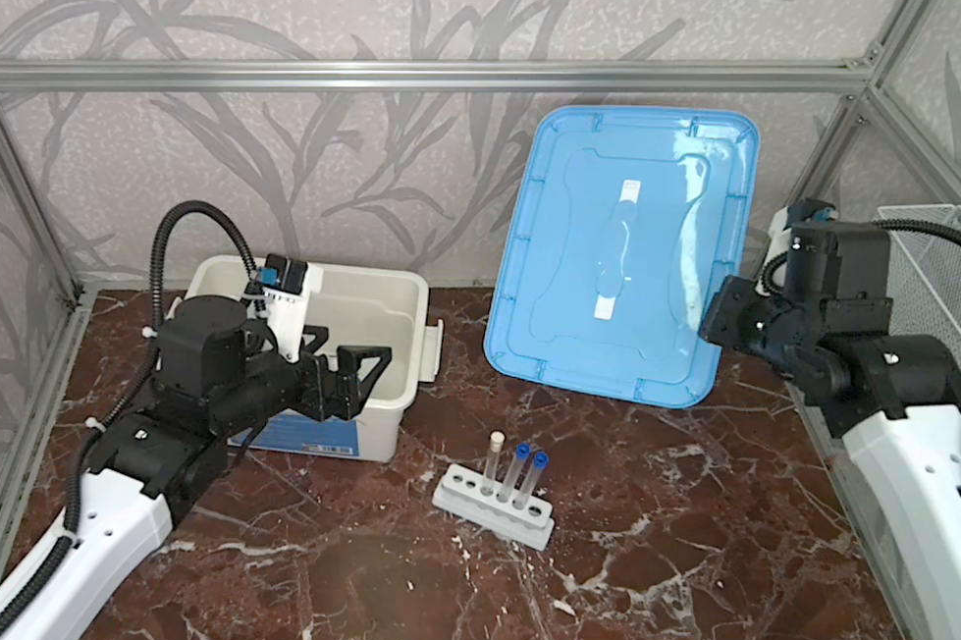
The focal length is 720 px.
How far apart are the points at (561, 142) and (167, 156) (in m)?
0.588
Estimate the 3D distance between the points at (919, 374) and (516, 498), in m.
0.509
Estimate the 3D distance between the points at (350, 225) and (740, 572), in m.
0.760
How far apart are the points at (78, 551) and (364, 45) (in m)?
0.752
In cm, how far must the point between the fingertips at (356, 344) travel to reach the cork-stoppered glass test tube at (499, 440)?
23.4
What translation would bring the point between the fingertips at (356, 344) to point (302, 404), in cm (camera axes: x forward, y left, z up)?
-7.4, 4.8, -5.7
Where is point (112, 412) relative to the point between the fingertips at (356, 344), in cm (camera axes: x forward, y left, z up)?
-16.3, 19.1, -5.6
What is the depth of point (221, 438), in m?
0.570
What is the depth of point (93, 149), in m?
1.081
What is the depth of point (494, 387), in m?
1.117
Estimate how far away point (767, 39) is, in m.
0.963
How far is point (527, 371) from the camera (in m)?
0.823
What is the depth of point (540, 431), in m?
1.063
